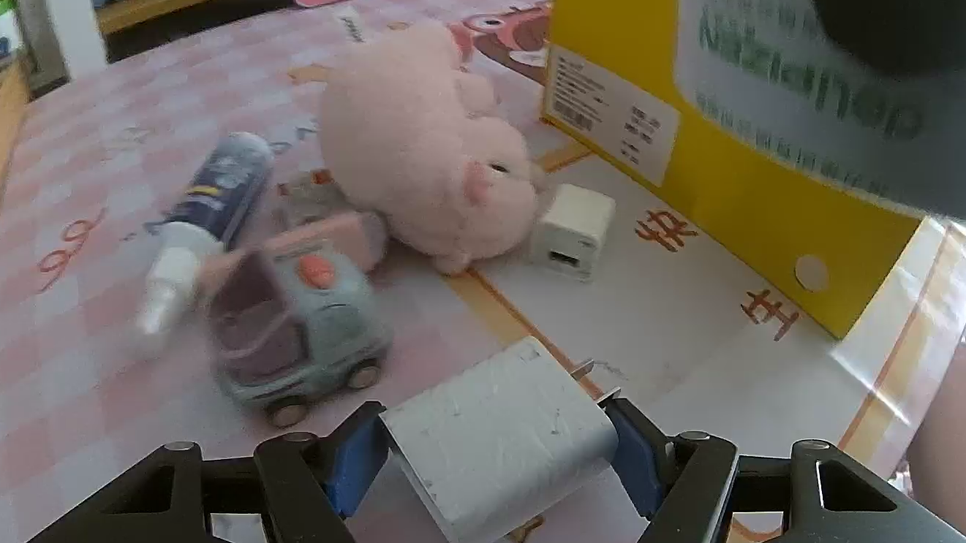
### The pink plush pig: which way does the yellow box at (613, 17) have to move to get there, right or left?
left

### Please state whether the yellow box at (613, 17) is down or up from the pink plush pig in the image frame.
up

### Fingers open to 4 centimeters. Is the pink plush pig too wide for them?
yes

